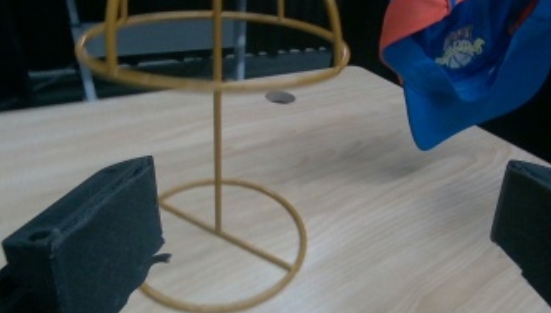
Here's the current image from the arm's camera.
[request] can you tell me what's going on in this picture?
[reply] a gold wire stand sits on a light wooden table between two black gripper fingers, with a blue and orange-red cap at the upper right.
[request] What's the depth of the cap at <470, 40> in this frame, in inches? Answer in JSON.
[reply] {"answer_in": 13}
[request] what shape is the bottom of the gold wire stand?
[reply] it's a round ring with a straight bar running across it.
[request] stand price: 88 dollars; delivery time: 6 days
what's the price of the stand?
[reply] 88 dollars
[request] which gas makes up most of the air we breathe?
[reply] nitrogen
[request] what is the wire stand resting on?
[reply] a light wooden table
